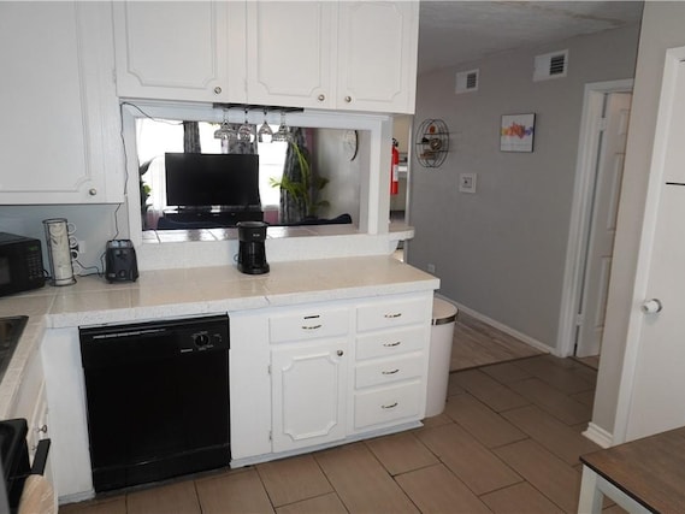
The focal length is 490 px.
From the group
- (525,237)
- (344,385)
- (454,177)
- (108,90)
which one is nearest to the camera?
(108,90)

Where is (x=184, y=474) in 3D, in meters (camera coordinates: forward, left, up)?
(2.34, 0.74, -1.03)

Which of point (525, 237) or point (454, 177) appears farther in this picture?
point (454, 177)

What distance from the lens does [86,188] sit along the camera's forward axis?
2173 millimetres

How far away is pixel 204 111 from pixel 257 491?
188cm

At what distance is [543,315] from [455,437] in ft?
5.52

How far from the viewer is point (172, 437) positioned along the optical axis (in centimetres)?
224

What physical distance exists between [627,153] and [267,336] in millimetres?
2034

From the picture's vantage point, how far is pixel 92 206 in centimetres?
248

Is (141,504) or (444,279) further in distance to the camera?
(444,279)

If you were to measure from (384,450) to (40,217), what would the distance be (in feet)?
6.87

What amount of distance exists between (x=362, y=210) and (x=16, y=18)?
6.28 ft

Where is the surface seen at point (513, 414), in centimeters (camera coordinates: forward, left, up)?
(301, -106, -98)

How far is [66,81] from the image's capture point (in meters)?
2.06

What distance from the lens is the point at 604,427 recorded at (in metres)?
2.71

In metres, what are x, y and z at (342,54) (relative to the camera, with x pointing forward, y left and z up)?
(2.45, 0.00, 1.01)

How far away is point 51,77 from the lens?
2.04m

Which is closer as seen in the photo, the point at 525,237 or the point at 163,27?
the point at 163,27

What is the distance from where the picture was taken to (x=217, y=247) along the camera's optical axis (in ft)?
9.01

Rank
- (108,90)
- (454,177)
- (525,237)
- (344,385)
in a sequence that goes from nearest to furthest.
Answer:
(108,90) < (344,385) < (525,237) < (454,177)

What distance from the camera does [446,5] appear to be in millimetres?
2847

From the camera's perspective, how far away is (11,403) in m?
1.36

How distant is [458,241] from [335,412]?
113 inches
